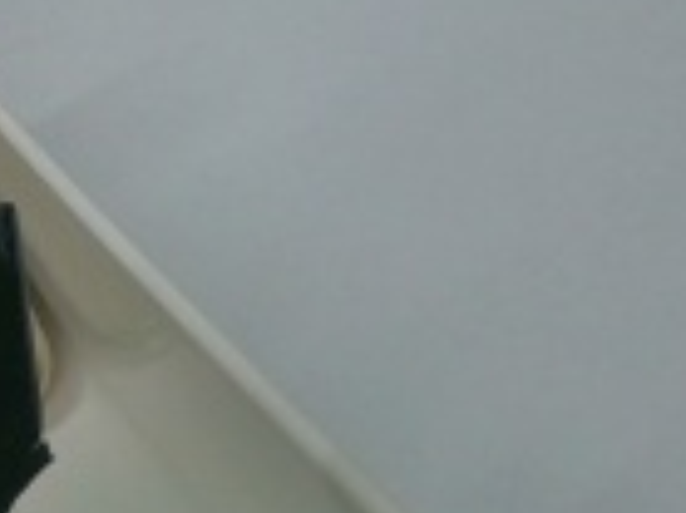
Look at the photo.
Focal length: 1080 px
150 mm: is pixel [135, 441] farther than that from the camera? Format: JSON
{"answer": true}
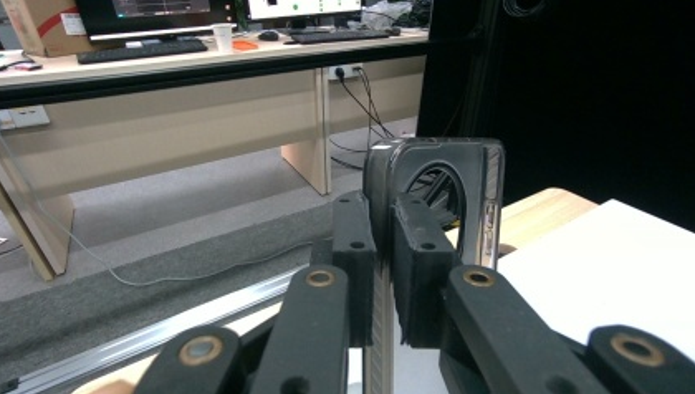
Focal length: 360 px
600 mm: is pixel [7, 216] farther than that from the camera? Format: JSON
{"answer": true}
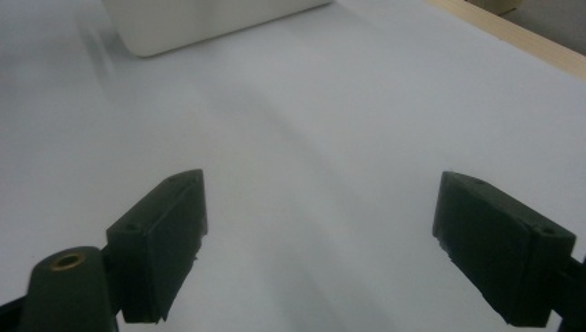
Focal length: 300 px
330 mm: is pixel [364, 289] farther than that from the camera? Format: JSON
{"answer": false}
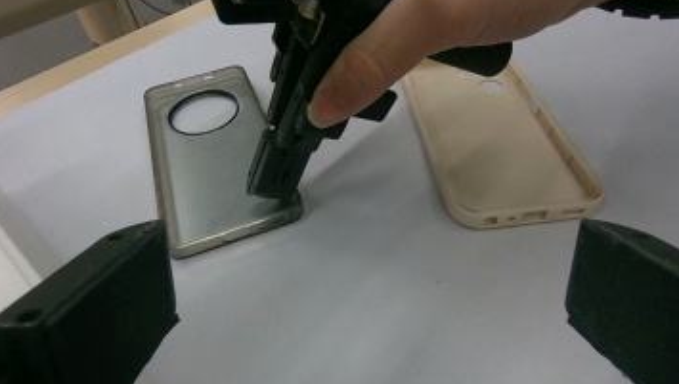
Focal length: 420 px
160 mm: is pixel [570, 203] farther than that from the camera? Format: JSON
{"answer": true}
